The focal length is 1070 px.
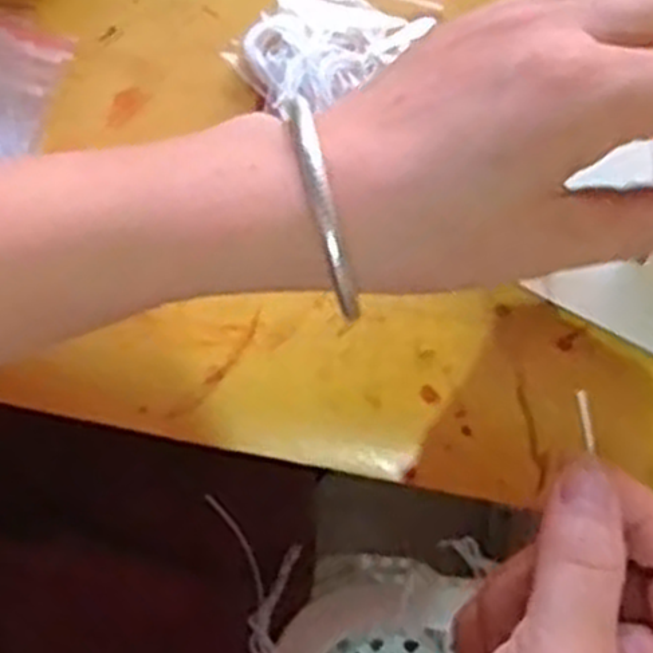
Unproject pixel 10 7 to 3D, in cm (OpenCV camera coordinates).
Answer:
(-12.7, -12.8, 41.2)

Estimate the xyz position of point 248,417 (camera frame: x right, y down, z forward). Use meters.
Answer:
(-0.028, 0.032, 0.396)

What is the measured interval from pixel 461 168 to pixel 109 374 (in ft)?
0.557

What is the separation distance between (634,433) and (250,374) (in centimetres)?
13.7

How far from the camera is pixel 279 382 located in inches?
15.57

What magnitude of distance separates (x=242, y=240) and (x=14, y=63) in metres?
0.164

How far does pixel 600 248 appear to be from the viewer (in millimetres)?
321

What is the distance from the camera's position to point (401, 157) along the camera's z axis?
0.292m

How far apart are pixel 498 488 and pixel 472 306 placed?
64mm

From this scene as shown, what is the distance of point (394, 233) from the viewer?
29.6 cm

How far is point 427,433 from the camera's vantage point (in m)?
0.393

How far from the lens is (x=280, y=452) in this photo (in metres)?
0.399

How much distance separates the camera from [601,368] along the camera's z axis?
39.4cm

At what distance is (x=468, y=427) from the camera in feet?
1.282

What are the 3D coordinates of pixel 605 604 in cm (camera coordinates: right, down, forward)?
(7.6, 7.5, 31.2)

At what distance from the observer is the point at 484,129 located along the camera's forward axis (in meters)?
0.286
